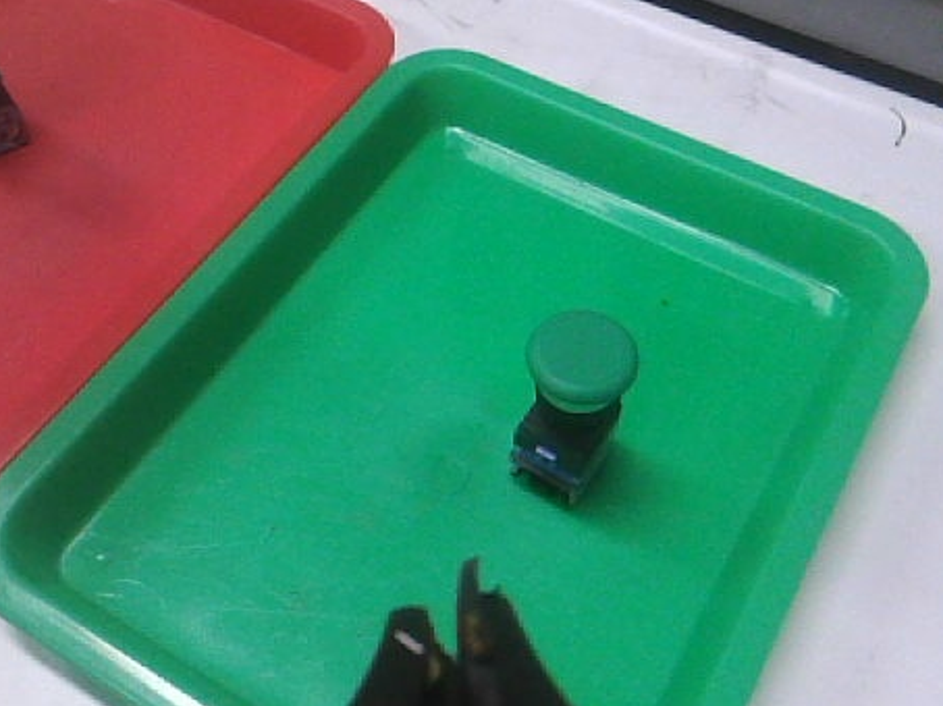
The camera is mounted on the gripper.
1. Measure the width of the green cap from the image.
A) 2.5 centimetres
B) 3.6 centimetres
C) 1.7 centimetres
B
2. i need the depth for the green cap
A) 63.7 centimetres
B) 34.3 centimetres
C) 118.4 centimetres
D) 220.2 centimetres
B
